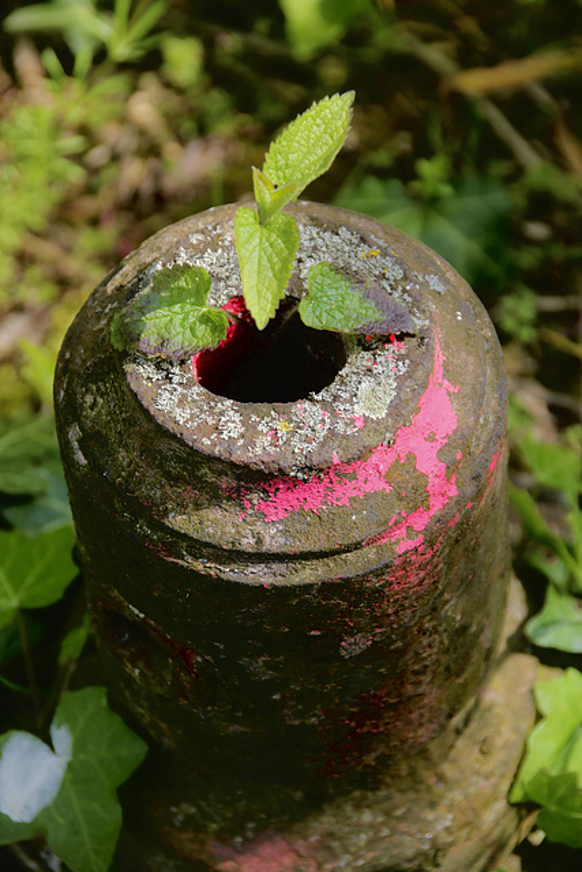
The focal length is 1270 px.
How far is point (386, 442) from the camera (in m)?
0.329
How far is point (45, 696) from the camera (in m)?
0.480
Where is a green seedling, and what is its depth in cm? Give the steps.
Pixel: (265, 258)
Opposite edges: (166, 356), (352, 102)
Apparent size = √((352 − 166)² + (356 − 102)²) = 315 px
True size ≈ 8.3 cm
Distance from the camera = focal length × true size ÷ apparent size = 1270 × 8.3 ÷ 315 = 33.5 cm
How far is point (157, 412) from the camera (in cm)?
32.7
